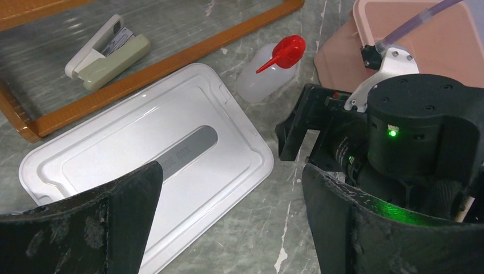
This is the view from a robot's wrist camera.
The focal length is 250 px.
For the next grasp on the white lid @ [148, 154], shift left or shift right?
left
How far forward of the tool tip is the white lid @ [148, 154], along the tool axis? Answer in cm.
11.4 cm
